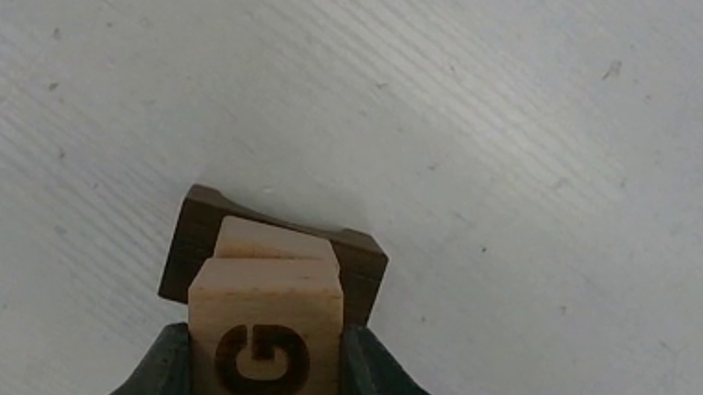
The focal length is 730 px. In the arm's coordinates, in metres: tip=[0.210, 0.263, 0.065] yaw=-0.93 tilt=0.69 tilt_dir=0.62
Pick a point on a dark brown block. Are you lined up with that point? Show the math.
Dark brown block: at (362, 266)
Spot straight below the gripper: (273, 325)
Error right in the image ≈ 0.024 m
Error up in the image ≈ 0.003 m
Image right, in the arm's axes = (cos(yaw), sin(yaw)) = (cos(-0.93), sin(-0.93)) = (0.598, -0.802)
Image up, in the arm's axes = (-sin(yaw), cos(yaw)) = (0.802, 0.598)
Move = error right * image right + error up * image up = 0.024 * (0.598, -0.802) + 0.003 * (0.802, 0.598) = (0.017, -0.017) m
Goal = tip + move = (0.210, 0.263) + (0.017, -0.017) = (0.227, 0.246) m
Distance to move = sqrt(0.017^2 + (-0.017)^2) = 0.024 m
Lined up (within 0.02 m)? 0.024 >= 0.02, so no
